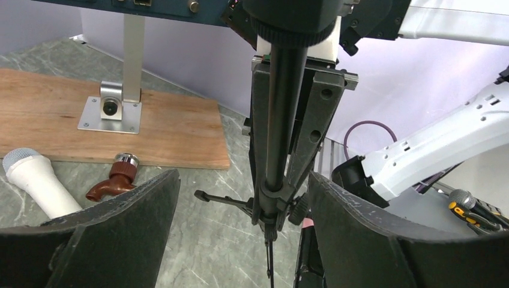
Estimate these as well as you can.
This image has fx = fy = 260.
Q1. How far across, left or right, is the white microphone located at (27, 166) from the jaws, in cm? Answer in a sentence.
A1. Relative to the jaws, the side-to-side position of the white microphone located at (27, 166) is 29.7 centimetres left.

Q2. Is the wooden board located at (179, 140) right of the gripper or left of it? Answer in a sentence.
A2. To grasp the wooden board located at (179, 140), the jaws have to slide left.

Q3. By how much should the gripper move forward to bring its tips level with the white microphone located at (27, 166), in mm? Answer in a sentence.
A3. Ignoring sideways offset, the white microphone located at (27, 166) is ahead of the fingertips along the gripper's pointing direction by 110 millimetres.

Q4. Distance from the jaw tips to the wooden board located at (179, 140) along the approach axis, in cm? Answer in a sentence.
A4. In the gripper's forward direction, the gap from the tips to the wooden board located at (179, 140) measures 24.7 centimetres.

